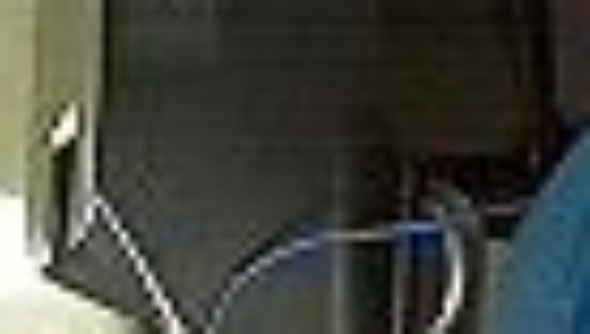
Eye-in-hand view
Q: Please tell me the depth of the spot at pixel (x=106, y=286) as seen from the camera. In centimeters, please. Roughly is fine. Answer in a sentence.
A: The depth of the spot at pixel (x=106, y=286) is 58 cm.
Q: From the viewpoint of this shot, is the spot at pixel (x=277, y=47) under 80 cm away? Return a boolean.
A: true
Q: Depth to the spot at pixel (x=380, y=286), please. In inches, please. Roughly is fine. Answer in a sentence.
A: The range from the camera to the spot at pixel (x=380, y=286) is 23 in.
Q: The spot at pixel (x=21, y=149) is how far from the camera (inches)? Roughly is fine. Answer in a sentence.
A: From the viewpoint of this photo, the spot at pixel (x=21, y=149) is 32 in away.
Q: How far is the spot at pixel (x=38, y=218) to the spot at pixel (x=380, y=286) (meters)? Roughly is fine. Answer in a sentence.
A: The real-world distance between the spot at pixel (x=38, y=218) and the spot at pixel (x=380, y=286) is approximately 0.27 m.
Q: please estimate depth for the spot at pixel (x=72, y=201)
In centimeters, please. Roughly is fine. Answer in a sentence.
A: The spot at pixel (x=72, y=201) lies at roughly 56 cm from the camera.
